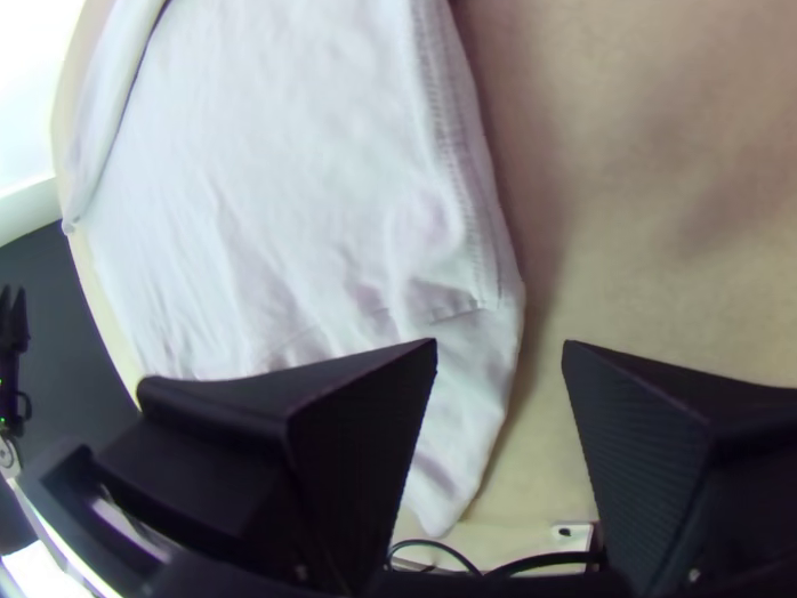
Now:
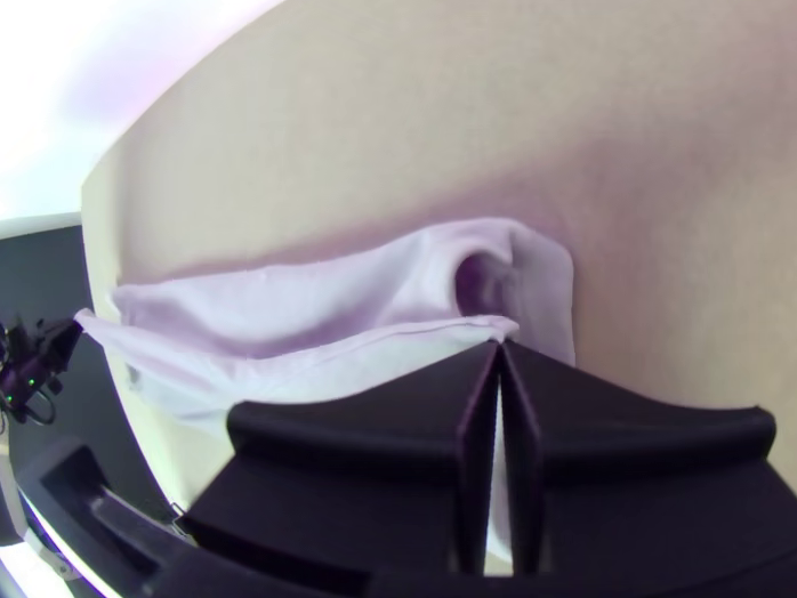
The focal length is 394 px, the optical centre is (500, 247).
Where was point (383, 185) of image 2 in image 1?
out of view
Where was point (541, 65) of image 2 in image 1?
out of view
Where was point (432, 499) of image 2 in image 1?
on the gripper
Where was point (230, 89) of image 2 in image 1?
out of view
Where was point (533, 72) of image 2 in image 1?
out of view
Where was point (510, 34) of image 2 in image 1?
out of view
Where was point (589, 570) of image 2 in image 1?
on the gripper
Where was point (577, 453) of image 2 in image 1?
on the gripper
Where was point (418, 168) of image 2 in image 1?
out of view
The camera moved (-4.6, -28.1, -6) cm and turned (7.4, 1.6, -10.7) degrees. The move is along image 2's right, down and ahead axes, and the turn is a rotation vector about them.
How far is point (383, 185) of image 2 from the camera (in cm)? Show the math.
Same point in image 1: out of view, so can't triangulate
Estimated depth ≈ 18.3 cm
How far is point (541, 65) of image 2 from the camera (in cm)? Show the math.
Same point in image 1: out of view, so can't triangulate
Estimated depth ≈ 15.2 cm
